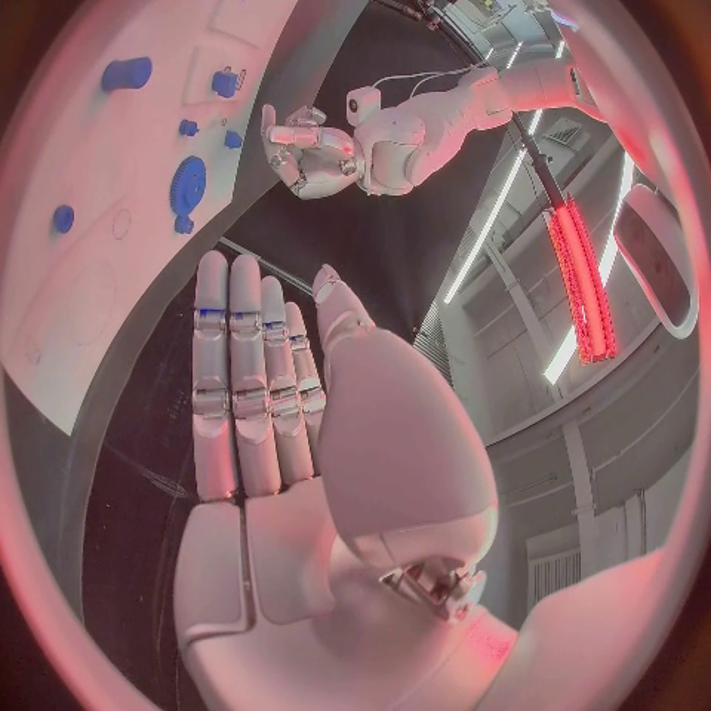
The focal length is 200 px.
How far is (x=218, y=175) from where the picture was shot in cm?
22.0

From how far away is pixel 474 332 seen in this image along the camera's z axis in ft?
7.902

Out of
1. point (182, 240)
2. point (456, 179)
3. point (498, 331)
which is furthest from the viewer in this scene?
point (498, 331)

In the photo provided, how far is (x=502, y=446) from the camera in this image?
154.6 cm

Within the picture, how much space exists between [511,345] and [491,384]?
0.527m

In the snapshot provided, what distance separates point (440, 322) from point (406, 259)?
3.345ft

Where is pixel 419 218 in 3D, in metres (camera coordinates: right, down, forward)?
(0.428, -0.655, 1.052)

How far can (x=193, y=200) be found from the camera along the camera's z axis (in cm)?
17.0

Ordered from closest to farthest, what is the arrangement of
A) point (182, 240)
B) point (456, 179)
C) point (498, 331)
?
point (182, 240), point (456, 179), point (498, 331)

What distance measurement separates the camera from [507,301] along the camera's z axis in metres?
2.159

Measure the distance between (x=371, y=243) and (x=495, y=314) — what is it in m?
2.197

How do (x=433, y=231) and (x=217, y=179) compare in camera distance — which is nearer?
(x=217, y=179)

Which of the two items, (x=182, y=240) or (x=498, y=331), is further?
(x=498, y=331)

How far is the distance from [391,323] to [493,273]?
6.806 ft

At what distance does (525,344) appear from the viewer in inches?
78.31

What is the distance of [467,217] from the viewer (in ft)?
3.508

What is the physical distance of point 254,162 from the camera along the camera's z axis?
1.027 feet

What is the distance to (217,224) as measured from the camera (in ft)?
0.966

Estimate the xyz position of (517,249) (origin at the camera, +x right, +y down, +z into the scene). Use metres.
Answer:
(2.471, -1.228, 2.145)

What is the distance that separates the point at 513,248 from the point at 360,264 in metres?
2.685

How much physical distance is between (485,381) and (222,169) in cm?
284.7

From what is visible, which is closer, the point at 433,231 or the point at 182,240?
the point at 182,240

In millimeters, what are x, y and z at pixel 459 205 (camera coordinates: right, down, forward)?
(714, -768, 1031)
